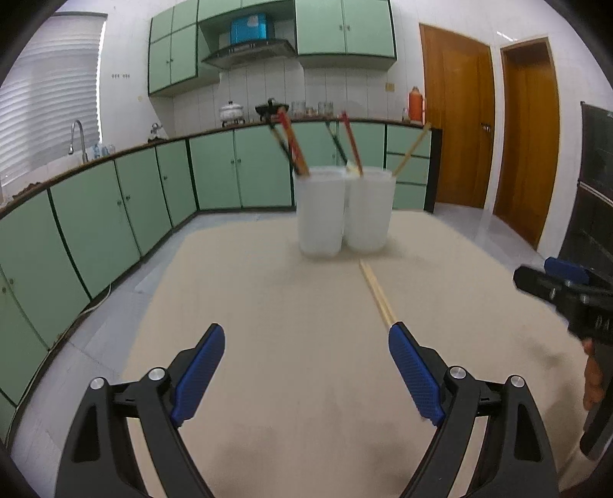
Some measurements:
**Question:** Does the beige table near (291, 307) appear closer to the camera than the point at (266, 194) in this picture? (Y/N)
**Answer:** Y.

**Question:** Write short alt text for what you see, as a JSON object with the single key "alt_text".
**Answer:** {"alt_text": "A robot gripper's view of a kitchen, with a white holder and slim sticks on a table in front of green cabinets"}

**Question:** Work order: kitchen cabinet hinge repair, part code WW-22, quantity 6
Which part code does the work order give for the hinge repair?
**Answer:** The part code on the work order is WW-22.

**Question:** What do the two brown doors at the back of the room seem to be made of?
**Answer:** Wood

**Question:** Give the depth of the white two-cup holder near (345, 211) relative to the camera. Give it in centimetres.
**Answer:** 33.7

**Question:** I want to know how far the point at (256, 205) is from the camera. Give it in centimetres.
**Answer:** 197.9

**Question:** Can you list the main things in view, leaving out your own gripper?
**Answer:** table, white holder, sticks, green cabinets, range hood, pots, faucet, window blinds, doors, orange bottle

